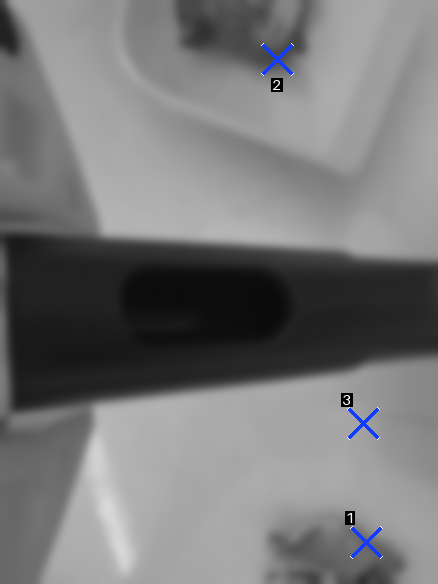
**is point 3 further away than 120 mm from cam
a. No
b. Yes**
b

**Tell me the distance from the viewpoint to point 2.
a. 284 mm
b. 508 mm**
a

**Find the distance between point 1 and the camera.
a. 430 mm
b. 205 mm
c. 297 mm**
b

